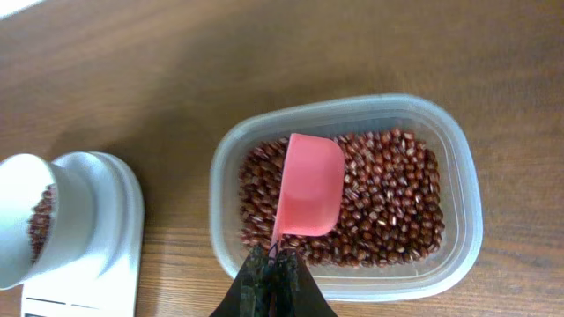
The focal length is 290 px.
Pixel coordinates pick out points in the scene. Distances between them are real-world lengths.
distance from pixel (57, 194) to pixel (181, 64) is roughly 7 inches
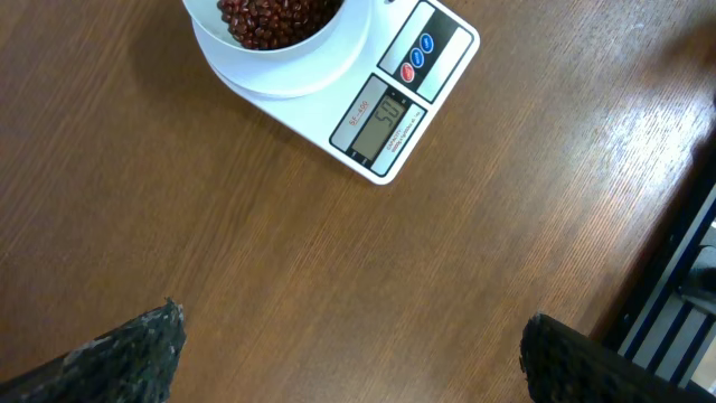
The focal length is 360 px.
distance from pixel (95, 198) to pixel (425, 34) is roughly 13 inches
